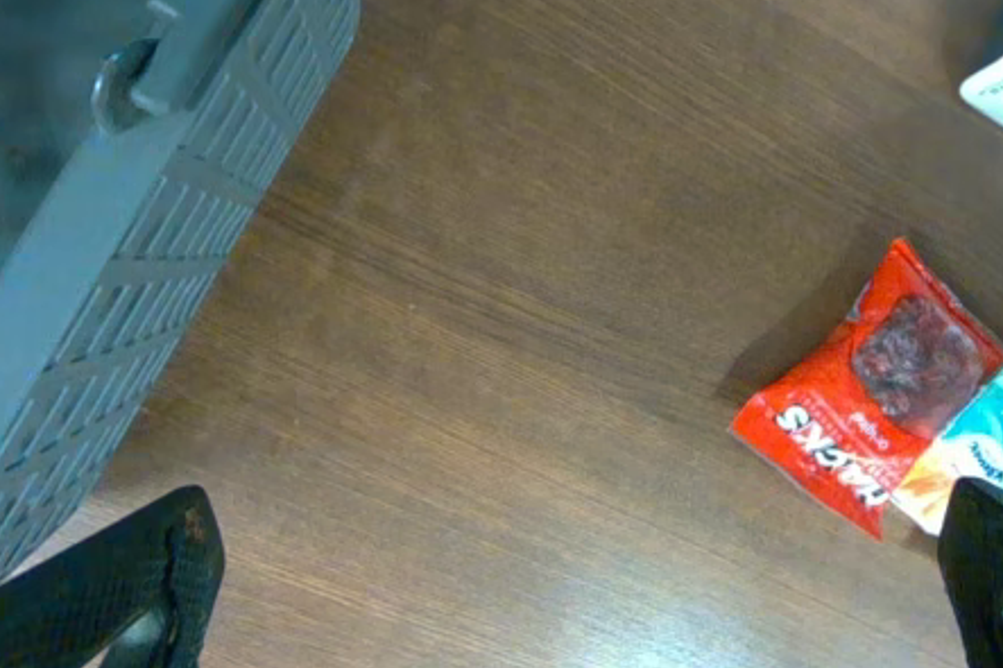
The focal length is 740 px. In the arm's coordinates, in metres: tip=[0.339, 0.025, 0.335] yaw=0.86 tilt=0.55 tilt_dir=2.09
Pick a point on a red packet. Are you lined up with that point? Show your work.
Red packet: at (843, 422)
Where the gripper would land: (465, 355)
Gap right in the image ≈ 0.225 m
Gap up in the image ≈ -0.038 m
Image right, in the arm's axes = (cos(yaw), sin(yaw)) = (cos(0.86), sin(0.86)) = (0.652, 0.758)
Image up, in the arm's axes = (-sin(yaw), cos(yaw)) = (-0.758, 0.652)
Move = gap right · image right + gap up · image up = 0.225 · (0.652, 0.758) + (-0.038) · (-0.758, 0.652) = (0.176, 0.146) m
Target = tip + move = (0.339, 0.025) + (0.176, 0.146) = (0.515, 0.171) m
Distance to move = √(0.176² + 0.146²) = 0.229 m
Lined up (within 0.02 m)? 0.229 ≥ 0.02, so no
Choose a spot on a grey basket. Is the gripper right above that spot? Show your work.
Grey basket: at (32, 352)
Where the gripper would land: (465, 355)
Gap right in the image ≈ -0.099 m
Gap up in the image ≈ 0.017 m
Image right, in the arm's axes = (cos(yaw), sin(yaw)) = (cos(0.86), sin(0.86)) = (0.652, 0.758)
Image up, in the arm's axes = (-sin(yaw), cos(yaw)) = (-0.758, 0.652)
Move = gap right · image right + gap up · image up = -0.099 · (0.652, 0.758) + 0.017 · (-0.758, 0.652) = (-0.077, -0.064) m
Target = tip + move = (0.339, 0.025) + (-0.077, -0.064) = (0.262, -0.039) m
Distance to move = √((-0.077)² + (-0.064)²) = 0.100 m
Lined up (within 0.02 m)? 0.100 ≥ 0.02, so no
